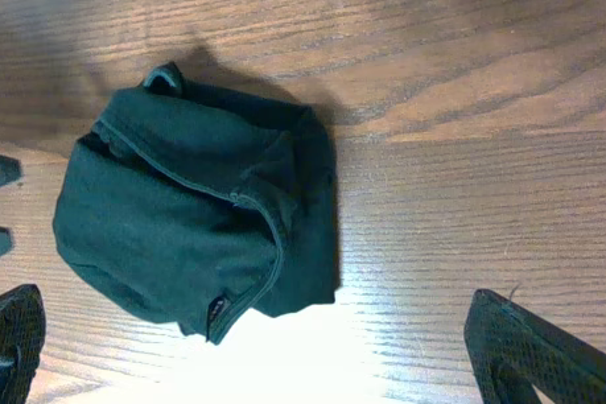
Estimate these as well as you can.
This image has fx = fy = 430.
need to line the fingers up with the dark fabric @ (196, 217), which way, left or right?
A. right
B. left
B
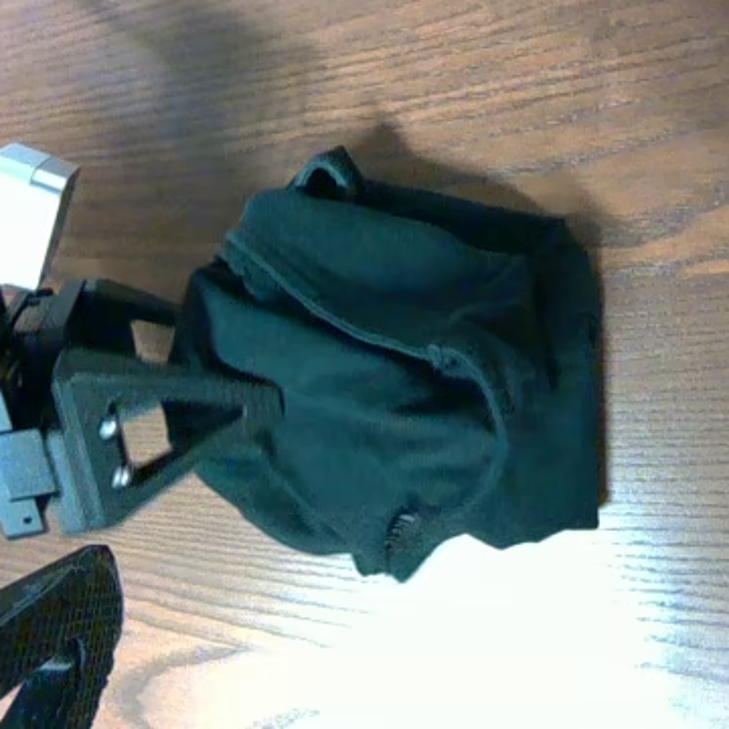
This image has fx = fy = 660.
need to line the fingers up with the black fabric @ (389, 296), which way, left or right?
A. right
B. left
B
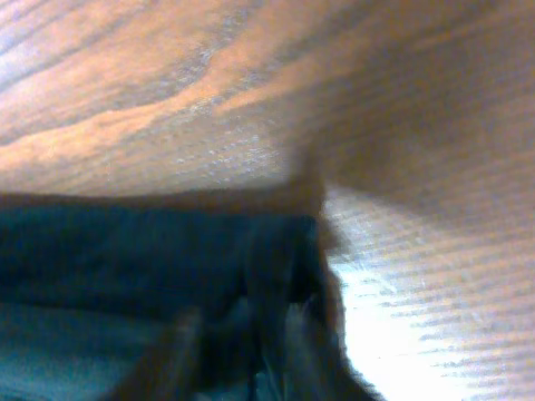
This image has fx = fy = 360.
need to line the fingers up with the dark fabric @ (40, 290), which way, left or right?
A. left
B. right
A
